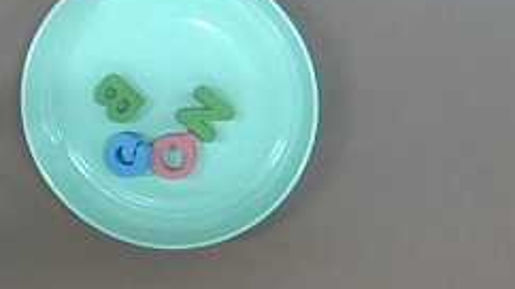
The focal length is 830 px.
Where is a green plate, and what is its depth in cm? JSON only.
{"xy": [169, 88], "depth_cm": 56.6}
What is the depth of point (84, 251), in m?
0.599
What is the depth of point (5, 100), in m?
0.572
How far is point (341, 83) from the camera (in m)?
0.573
